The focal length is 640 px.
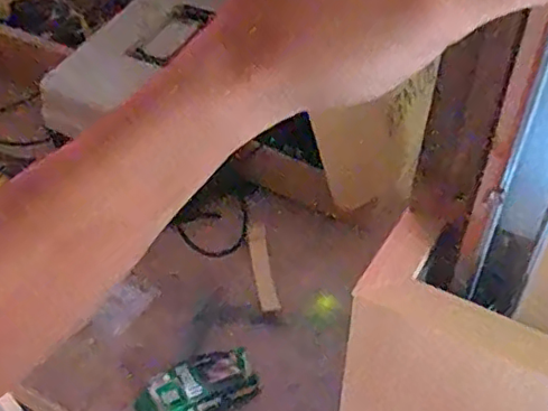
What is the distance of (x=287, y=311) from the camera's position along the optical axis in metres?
0.759

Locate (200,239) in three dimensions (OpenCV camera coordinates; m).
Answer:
(-0.091, 0.043, 0.775)

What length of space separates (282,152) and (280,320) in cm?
20.2

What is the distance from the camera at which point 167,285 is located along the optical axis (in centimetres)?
75.3

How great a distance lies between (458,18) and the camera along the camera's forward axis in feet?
0.598

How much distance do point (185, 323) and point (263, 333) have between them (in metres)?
0.094

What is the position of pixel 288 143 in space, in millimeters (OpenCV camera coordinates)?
(16, -71, 775)

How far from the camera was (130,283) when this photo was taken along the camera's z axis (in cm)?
74.1

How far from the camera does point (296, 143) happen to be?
0.775 meters

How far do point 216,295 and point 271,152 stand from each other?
183 millimetres

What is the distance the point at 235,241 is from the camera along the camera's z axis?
78.9 cm

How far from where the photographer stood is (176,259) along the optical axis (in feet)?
2.494

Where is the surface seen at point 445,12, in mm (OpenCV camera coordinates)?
(47, -52, 182)

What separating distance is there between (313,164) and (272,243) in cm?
11.0

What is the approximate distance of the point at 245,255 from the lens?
0.788 meters

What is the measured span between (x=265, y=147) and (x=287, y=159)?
0.032 m

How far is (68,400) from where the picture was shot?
2.274 feet
